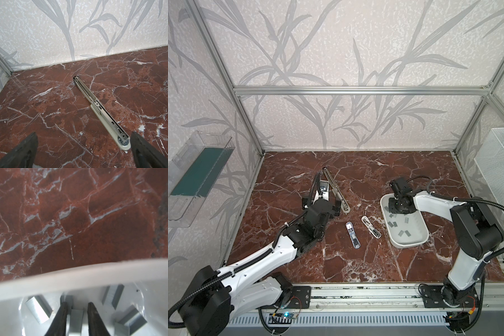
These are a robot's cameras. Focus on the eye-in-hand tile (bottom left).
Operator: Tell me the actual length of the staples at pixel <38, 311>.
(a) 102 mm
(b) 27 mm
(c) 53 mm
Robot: b
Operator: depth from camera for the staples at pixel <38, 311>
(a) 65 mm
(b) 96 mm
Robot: b
